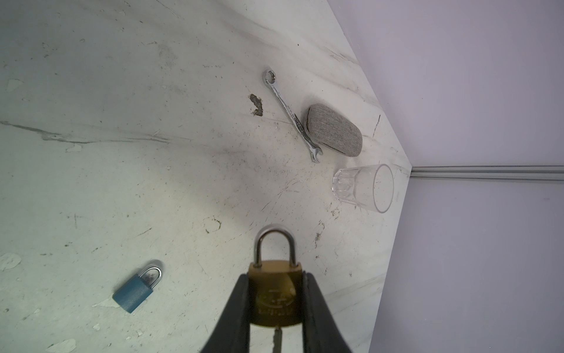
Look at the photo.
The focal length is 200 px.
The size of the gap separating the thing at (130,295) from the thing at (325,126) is 0.266 meters.
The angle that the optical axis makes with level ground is 50°.
